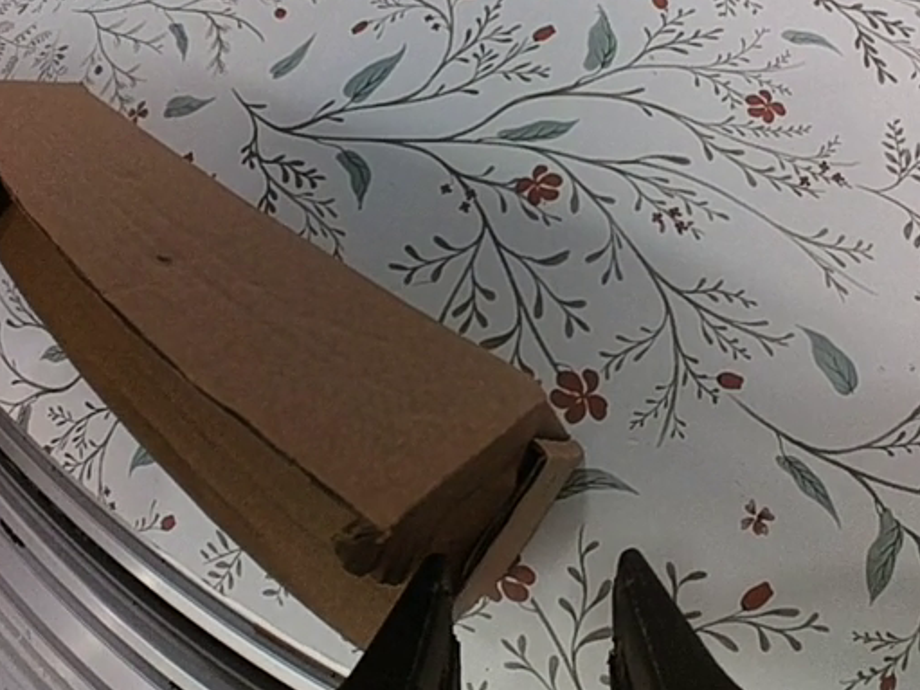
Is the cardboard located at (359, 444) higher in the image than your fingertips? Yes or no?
Yes

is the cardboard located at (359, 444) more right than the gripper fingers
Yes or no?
No

